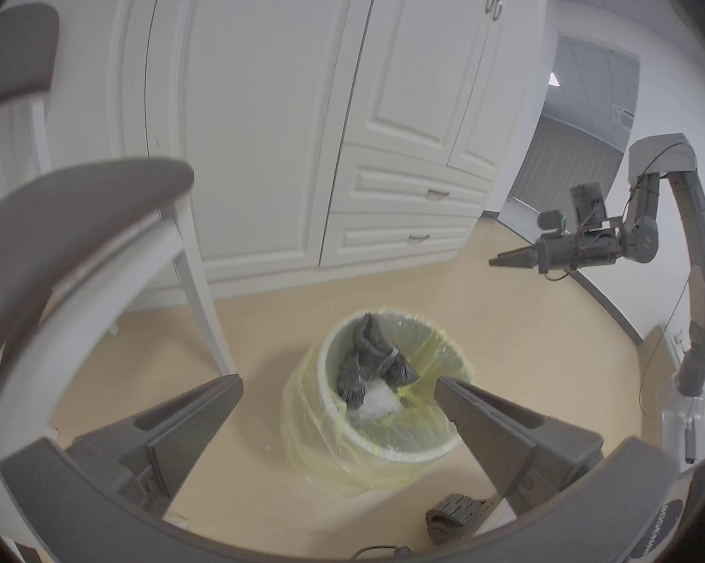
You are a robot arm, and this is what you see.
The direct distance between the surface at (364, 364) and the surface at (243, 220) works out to 40.1 centimeters.
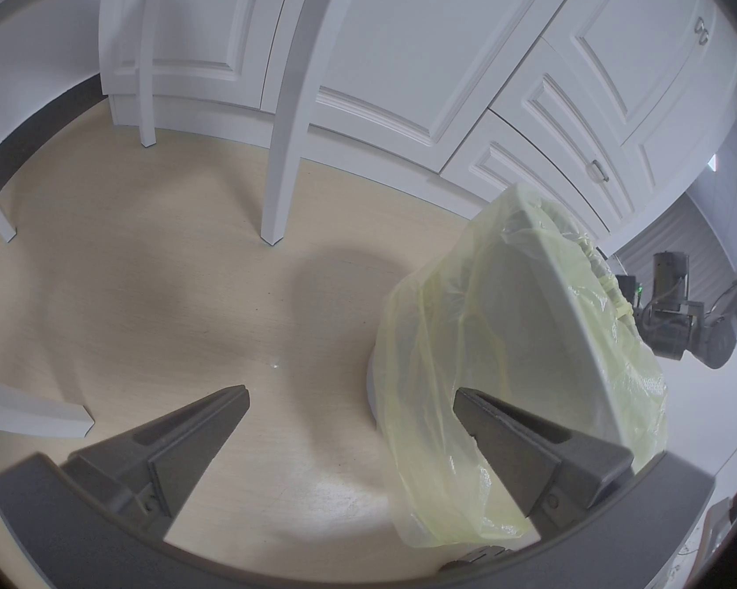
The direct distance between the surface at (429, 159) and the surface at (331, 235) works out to 28.7 centimeters.
